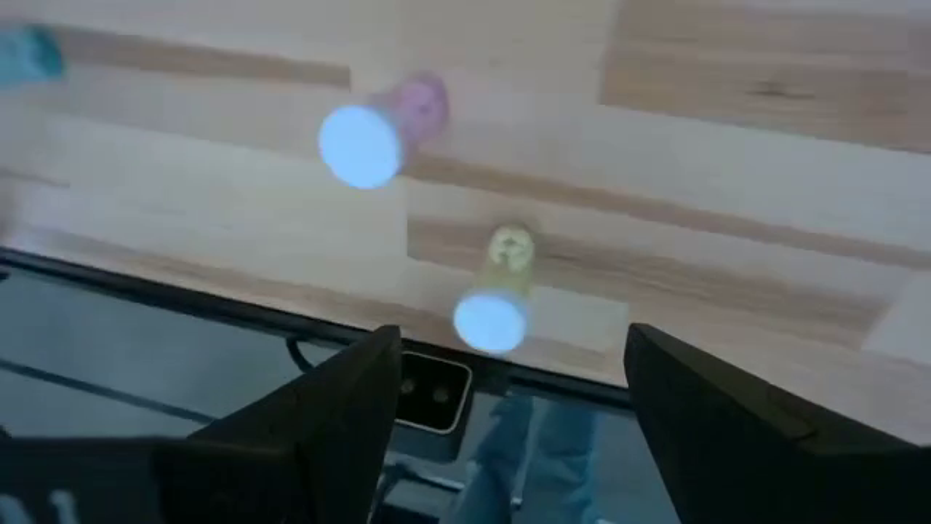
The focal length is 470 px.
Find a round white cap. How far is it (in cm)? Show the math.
Pixel: (360, 140)
Edge pixels: (330, 114), (391, 176)
Apparent span = sqrt((391 - 330)^2 + (176 - 114)^2) = 87 px
Physical span ≈ 2.5 cm
Depth = focal length * physical span / apparent span = 470 * 2.5 / 87 = 13.5 cm
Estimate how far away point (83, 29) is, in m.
0.202
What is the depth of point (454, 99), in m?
0.186
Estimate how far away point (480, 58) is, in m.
0.176
